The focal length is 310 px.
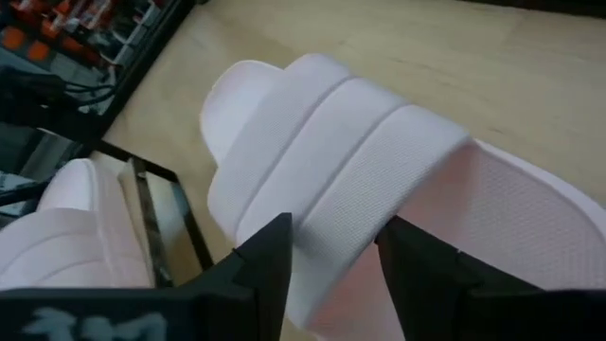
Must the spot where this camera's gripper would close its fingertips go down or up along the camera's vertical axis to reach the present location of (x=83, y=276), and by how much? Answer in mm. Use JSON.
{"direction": "down", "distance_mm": 31}

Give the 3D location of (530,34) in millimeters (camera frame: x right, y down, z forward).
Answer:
(104, -63, 138)

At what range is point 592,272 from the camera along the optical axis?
0.094 metres

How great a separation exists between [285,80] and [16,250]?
0.160 metres

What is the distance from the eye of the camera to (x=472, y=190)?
117mm

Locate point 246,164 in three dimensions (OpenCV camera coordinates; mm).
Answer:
(-25, -3, 134)

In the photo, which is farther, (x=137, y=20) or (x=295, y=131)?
(x=137, y=20)

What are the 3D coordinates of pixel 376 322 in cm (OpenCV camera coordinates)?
(3.2, 6.6, 13.4)

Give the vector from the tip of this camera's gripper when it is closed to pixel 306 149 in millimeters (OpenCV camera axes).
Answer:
(-10, -27, 9)

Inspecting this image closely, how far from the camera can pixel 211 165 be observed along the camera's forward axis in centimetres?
27.6

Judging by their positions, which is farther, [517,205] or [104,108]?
[104,108]

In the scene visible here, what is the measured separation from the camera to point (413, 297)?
0.078m

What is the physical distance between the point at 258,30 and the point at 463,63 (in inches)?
9.20

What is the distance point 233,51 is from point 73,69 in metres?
2.397

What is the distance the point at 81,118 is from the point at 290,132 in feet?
1.875

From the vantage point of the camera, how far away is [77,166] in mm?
257

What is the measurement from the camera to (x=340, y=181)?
0.105 metres

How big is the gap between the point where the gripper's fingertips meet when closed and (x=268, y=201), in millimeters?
29

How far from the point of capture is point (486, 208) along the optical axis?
0.113 metres

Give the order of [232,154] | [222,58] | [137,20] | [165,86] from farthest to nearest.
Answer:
[137,20] > [165,86] > [222,58] > [232,154]

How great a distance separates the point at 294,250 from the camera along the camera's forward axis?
111 mm

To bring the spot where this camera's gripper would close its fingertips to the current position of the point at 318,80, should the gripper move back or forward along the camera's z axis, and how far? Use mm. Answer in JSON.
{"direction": "forward", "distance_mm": 20}

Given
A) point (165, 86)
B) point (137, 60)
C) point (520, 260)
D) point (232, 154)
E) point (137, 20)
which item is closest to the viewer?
point (520, 260)

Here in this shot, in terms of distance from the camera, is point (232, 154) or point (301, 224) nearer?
point (301, 224)

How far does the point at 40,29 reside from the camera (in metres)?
1.893

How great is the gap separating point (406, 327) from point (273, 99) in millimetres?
101
